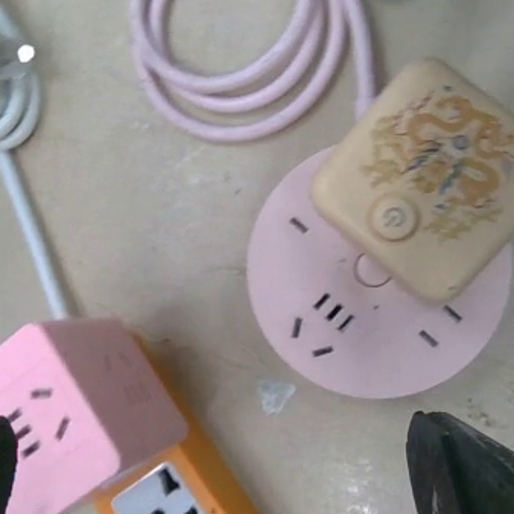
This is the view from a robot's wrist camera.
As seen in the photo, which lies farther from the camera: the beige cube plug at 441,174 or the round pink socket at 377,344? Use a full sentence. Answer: Of the beige cube plug at 441,174 and the round pink socket at 377,344, the camera is farther from the round pink socket.
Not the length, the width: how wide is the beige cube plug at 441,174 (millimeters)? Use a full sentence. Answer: The real width of the beige cube plug at 441,174 is roughly 55 mm.
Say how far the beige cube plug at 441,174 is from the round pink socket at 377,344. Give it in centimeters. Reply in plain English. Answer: Straight-line distance, the beige cube plug at 441,174 to the round pink socket at 377,344: 8.8 cm.
